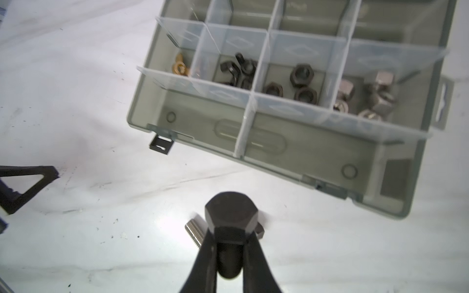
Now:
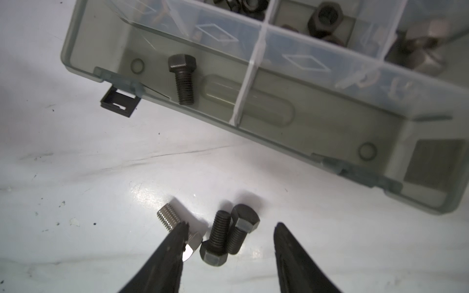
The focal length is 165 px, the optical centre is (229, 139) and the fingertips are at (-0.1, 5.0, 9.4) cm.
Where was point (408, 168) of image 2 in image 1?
[382, 183]
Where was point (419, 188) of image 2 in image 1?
[388, 199]
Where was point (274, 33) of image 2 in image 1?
[259, 97]
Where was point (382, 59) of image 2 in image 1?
[332, 109]
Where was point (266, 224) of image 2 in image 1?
[272, 236]
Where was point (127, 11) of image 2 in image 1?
[164, 83]
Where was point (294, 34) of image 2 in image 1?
[272, 97]
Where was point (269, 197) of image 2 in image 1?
[272, 212]
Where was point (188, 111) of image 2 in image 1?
[205, 149]
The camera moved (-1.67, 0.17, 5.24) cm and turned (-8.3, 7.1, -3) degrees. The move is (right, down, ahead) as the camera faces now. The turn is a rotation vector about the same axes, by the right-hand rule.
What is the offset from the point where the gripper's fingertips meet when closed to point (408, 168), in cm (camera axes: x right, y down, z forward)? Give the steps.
In image 1: (382, 183)
Lens distortion: small
With the camera's turn undone = (382, 183) rotated by (8.3, -7.1, 3) degrees = (343, 162)
Parallax in x = 343 - 408 = -65 px
Pixels from centre = 343 - 229 = 114 px
Depth = (focal length * move right - pixels from centre * move ahead) / parallax = (165 * (-1.67) - 114 * 5.24) / (-65) = (-275.55 - 597.36) / (-65) = -872.91 / (-65) = 13.4 cm
Right of the camera ~ 14.7 cm
Down from the camera ~ 2.2 cm
Offset = (right, down, depth) - fingertips = (14.7, 2.2, 13.4) - (-0.1, 5.0, 9.4) = (14.8, -2.8, 4.0) cm
Would the fingertips close on that exact spot? no
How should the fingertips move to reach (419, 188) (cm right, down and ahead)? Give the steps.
In image 1: (388, 199)
Lens distortion: small
With the camera's turn undone = (388, 199) rotated by (8.3, -7.1, 3) degrees = (345, 175)
Parallax in x = 345 - 419 = -74 px
Pixels from centre = 345 - 229 = 116 px
Depth = (focal length * move right - pixels from centre * move ahead) / parallax = (165 * (-1.67) - 116 * 5.24) / (-74) = (-275.55 - 607.84) / (-74) = -883.39 / (-74) = 11.9 cm
Right of the camera ~ 13.8 cm
Down from the camera ~ 3.4 cm
Offset = (right, down, depth) - fingertips = (13.8, 3.4, 11.9) - (-0.1, 5.0, 9.4) = (13.9, -1.6, 2.5) cm
Would the fingertips close on that exact spot? no
